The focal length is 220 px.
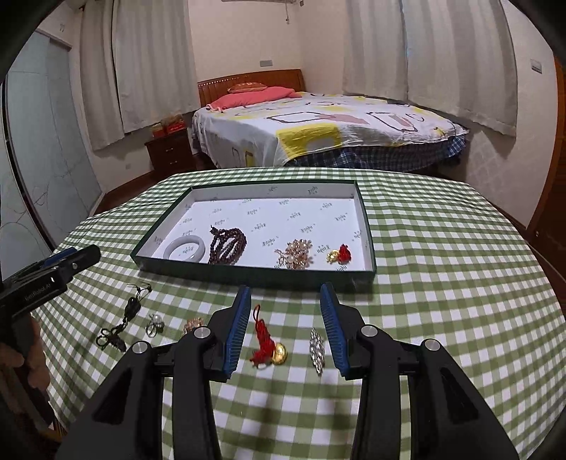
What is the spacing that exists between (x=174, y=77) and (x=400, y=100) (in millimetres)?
2225

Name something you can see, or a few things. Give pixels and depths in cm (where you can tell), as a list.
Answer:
- gold bell [279, 354]: 17.7 cm
- dark green tray [247, 274]: 23.1 cm
- crystal brooch [317, 348]: 18.0 cm
- ring [154, 324]

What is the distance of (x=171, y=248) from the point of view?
30.9cm

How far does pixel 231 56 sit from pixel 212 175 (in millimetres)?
2381

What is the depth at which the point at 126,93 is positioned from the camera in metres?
1.417

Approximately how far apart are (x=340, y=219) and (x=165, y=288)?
275 mm

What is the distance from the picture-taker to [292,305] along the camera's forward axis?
8.80 inches

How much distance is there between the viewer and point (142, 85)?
1.483 metres

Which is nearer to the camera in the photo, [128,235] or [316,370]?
[316,370]

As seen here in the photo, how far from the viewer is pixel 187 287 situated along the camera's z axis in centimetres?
25.4

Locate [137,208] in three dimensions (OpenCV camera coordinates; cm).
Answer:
(-38.0, -7.2, 46.0)

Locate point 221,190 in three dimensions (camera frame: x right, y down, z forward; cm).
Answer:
(-12.7, -9.1, 41.1)

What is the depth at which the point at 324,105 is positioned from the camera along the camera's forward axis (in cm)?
109.7

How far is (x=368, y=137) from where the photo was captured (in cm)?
68.8

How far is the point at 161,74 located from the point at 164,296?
2511 mm

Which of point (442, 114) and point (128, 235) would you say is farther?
point (442, 114)

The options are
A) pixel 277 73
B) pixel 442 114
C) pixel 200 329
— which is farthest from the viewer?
pixel 277 73

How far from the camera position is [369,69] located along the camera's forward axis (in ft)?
4.597
